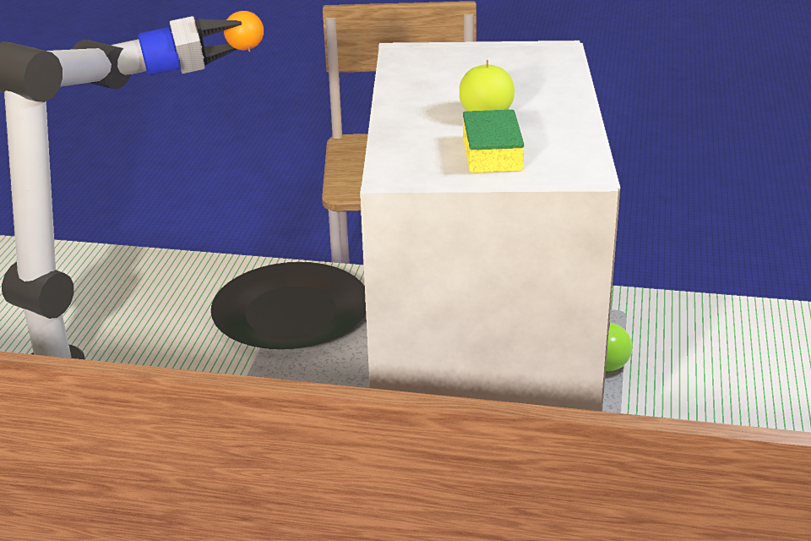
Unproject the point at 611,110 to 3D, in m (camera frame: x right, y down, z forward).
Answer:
(0.804, -0.626, 4.699)

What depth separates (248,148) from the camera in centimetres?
448.6

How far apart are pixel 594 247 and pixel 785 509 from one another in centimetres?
42.8

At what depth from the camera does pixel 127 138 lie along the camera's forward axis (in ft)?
15.045

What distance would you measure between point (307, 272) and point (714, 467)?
41.99 inches

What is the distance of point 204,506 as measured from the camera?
125.1 cm

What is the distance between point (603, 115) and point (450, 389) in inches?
129.01

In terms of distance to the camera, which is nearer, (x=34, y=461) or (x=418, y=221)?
(x=34, y=461)

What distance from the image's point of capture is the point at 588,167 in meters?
1.446

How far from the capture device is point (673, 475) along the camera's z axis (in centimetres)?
111.1

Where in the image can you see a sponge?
[492, 141]

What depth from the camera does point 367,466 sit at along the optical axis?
46.35 inches

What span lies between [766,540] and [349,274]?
3.376ft

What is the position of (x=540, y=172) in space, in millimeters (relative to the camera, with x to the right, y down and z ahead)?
(161, -117, 1437)

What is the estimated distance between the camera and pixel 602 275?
1.454 metres

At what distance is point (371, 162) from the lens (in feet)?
4.824

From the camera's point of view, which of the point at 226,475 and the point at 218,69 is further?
the point at 218,69
